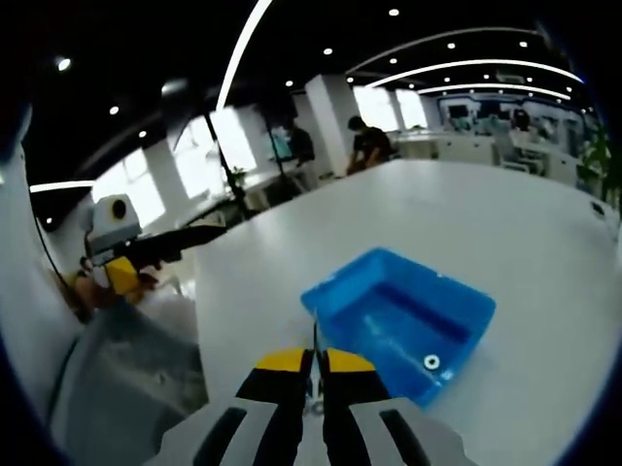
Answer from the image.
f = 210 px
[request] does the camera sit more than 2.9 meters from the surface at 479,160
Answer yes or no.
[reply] no
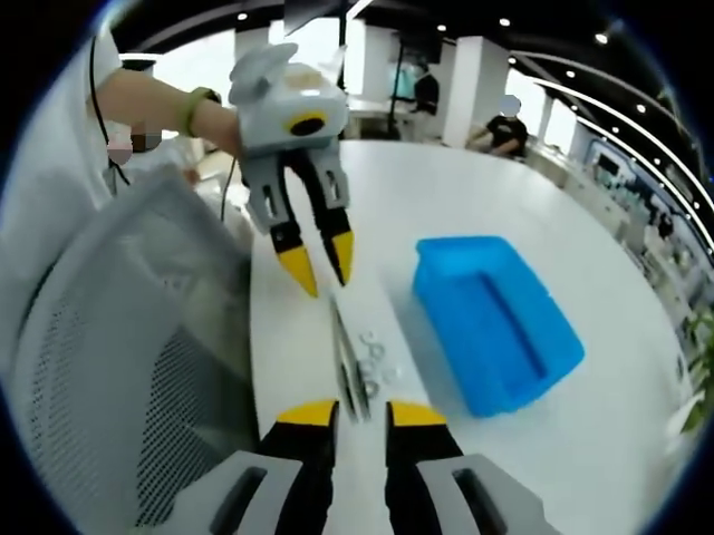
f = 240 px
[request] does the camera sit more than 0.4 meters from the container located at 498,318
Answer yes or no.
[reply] no
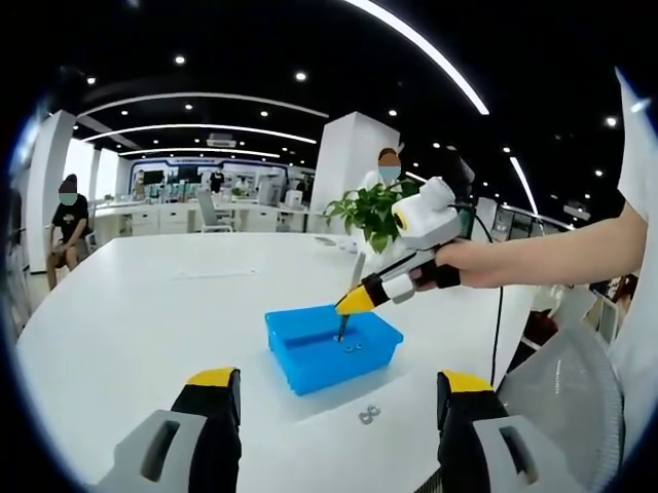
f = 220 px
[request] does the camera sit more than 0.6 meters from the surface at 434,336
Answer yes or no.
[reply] no
